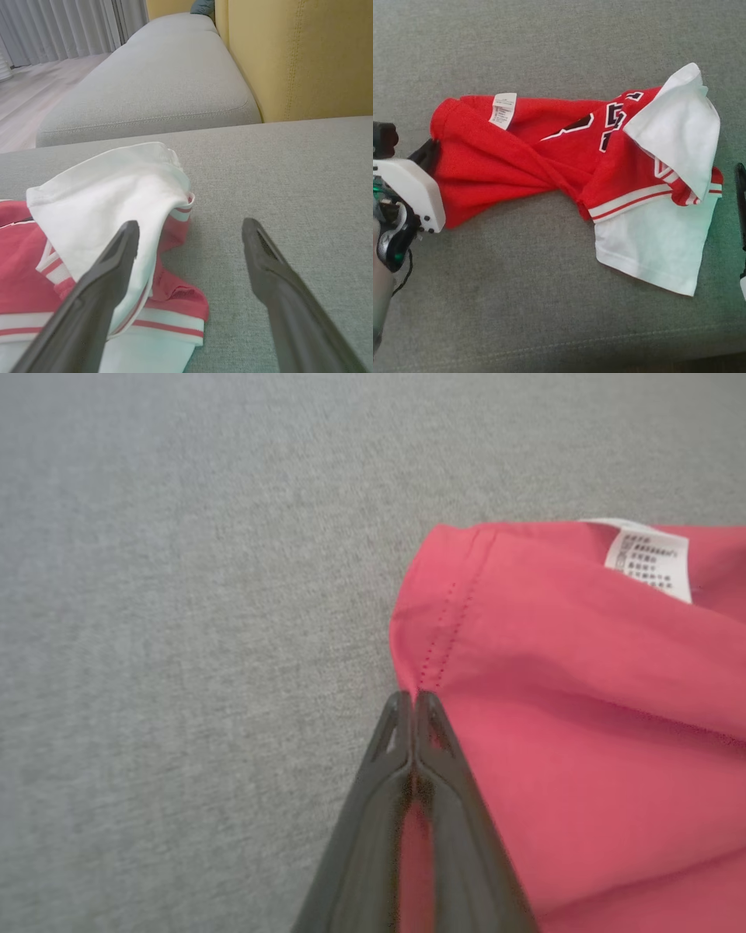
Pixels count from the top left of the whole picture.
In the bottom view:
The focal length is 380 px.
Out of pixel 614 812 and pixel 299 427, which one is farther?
pixel 299 427

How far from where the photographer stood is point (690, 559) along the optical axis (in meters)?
0.114

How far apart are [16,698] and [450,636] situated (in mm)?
116

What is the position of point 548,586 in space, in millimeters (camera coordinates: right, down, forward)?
(46, -18, 95)

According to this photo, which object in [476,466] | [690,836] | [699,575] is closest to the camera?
[690,836]

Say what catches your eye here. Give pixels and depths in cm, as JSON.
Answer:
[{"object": "shirt", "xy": [616, 746], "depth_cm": 9.4}]

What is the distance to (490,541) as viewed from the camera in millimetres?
101

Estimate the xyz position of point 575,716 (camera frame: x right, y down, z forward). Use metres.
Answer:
(0.055, 0.018, 0.098)

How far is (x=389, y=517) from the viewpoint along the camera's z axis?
14.0 centimetres

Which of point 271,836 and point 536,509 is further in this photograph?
point 536,509

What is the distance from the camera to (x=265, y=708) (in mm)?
106

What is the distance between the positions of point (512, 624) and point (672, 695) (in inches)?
1.77

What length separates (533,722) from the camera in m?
0.099

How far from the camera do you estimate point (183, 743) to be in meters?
0.101

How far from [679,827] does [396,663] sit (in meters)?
0.082

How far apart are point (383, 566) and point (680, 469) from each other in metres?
0.160

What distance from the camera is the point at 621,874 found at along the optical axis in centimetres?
7.9

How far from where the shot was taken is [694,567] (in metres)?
0.114
